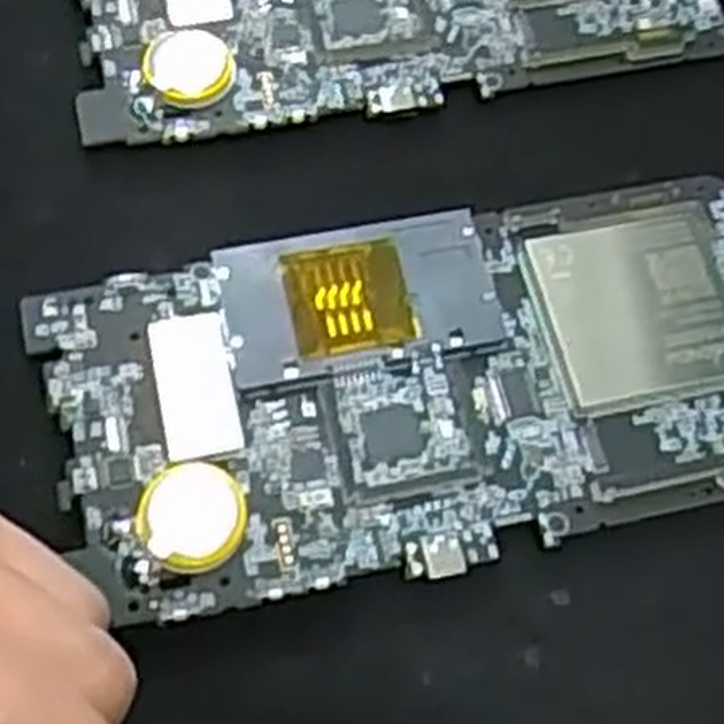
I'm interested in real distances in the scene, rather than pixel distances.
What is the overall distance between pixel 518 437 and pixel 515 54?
0.309ft

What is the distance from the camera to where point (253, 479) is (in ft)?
0.78

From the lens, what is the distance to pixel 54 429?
24.2 cm

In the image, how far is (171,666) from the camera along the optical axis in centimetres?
22.7

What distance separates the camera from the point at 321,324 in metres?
0.25

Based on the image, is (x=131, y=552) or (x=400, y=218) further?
(x=400, y=218)

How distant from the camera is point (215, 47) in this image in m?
0.28

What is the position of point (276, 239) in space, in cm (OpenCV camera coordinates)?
(-1.8, -2.6, 25.3)

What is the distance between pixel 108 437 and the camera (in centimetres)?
23.9

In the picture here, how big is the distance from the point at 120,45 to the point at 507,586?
14.7cm

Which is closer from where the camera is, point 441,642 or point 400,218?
point 441,642

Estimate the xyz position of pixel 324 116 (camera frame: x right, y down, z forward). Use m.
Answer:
(-0.008, -0.055, 0.272)

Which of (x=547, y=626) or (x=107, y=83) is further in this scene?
(x=107, y=83)

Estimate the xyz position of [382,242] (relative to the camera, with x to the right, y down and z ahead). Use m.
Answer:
(0.004, -0.025, 0.254)

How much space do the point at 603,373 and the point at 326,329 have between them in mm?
57

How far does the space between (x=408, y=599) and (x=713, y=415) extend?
0.236 ft

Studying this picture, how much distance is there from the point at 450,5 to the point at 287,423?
0.11 meters

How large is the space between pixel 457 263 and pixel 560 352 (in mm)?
28

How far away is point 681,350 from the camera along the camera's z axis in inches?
9.83

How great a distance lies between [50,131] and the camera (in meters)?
0.28

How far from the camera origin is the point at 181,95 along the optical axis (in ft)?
0.88
